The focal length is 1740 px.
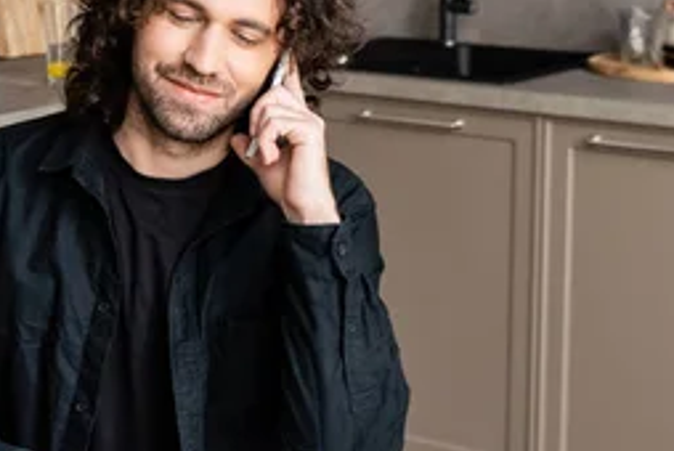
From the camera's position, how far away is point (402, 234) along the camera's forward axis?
358 centimetres

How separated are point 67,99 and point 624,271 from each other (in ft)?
5.28

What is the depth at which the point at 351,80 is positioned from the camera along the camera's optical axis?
140 inches

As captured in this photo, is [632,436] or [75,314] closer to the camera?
[75,314]

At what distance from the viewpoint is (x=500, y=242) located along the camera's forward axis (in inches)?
136

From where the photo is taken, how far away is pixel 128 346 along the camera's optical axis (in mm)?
1841

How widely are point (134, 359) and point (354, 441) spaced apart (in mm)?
269

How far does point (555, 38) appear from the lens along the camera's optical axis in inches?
153

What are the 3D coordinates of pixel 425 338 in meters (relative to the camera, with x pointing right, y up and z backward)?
(0.18, -0.23, -3.61)

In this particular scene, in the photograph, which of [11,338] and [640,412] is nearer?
[11,338]

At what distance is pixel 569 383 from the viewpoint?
3.44 meters

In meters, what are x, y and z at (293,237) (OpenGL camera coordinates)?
(-0.04, -0.01, -1.75)

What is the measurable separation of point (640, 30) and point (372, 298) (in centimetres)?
195

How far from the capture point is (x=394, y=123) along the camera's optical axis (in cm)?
353

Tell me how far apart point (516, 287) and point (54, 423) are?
177cm

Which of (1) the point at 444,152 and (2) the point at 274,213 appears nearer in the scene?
(2) the point at 274,213

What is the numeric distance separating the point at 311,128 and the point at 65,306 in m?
0.32

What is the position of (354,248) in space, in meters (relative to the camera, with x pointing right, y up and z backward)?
(0.02, -0.02, -1.77)

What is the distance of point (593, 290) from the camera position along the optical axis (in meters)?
3.37

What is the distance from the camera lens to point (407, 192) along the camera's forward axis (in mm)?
3551

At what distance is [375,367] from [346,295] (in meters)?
0.08
